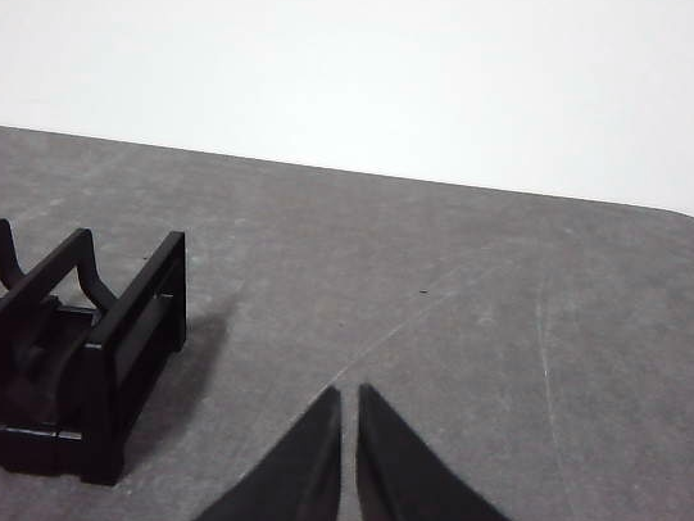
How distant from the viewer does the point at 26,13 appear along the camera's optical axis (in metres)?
0.666

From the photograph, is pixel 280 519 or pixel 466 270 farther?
pixel 466 270

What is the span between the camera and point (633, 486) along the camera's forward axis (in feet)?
1.005

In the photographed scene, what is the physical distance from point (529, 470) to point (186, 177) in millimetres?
477

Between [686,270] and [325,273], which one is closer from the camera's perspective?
[325,273]

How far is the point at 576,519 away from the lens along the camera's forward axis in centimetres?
28.3

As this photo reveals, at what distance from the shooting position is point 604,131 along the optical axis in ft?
2.279

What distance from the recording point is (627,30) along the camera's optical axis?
25.43 inches

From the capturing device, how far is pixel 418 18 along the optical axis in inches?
25.62

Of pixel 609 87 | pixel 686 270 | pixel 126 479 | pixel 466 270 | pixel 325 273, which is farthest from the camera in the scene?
pixel 609 87

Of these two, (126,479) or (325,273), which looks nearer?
(126,479)

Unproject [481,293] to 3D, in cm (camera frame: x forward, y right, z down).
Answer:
(48.3, 11.3, 2.7)

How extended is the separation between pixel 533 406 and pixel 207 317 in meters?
0.223

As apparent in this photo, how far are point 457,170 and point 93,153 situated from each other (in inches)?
17.10

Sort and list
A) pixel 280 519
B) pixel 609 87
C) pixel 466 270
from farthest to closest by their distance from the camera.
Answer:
1. pixel 609 87
2. pixel 466 270
3. pixel 280 519

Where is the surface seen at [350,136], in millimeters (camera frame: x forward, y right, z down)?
(711, 5, -152)

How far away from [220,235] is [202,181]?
0.452 feet

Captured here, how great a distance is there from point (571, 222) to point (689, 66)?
22.0 cm

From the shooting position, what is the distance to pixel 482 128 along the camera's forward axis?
700 mm

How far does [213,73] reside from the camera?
68.6cm

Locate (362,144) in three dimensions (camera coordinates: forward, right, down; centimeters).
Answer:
(71.4, 1.9, -14.3)

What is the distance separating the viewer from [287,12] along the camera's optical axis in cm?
65.4

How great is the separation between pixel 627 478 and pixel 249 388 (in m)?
0.215
